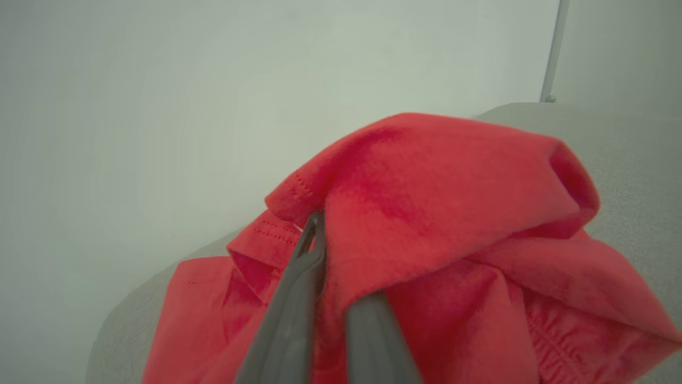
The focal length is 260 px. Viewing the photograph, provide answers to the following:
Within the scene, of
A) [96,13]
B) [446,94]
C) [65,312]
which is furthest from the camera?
[446,94]

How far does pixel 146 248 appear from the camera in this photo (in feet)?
1.228

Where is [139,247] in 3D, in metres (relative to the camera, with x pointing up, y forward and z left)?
(-0.051, 0.368, 0.293)

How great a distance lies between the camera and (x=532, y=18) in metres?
0.572

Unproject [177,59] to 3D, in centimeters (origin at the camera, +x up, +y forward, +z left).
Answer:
(18.2, 30.3, 19.7)

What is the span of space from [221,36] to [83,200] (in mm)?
264

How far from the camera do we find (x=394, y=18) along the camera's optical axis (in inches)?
15.67

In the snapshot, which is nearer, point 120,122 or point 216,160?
point 120,122

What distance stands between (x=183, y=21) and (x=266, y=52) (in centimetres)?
9.9

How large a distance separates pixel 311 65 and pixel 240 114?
0.127 meters

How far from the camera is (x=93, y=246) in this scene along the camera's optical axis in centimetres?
33.5

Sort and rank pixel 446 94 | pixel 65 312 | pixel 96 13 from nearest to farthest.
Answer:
1. pixel 96 13
2. pixel 65 312
3. pixel 446 94

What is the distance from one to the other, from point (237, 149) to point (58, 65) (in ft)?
0.666

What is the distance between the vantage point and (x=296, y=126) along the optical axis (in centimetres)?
41.7

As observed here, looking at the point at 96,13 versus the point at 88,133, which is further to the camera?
the point at 88,133

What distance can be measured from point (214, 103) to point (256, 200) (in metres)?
0.158

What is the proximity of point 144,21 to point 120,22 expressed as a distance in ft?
0.075

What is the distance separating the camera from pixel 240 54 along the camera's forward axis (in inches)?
13.16

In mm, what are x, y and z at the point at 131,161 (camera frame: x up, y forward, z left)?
(64, 321, 265)

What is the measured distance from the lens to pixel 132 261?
37.1 cm

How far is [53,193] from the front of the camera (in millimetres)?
289

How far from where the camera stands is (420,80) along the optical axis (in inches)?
18.64

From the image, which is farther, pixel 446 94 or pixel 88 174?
pixel 446 94
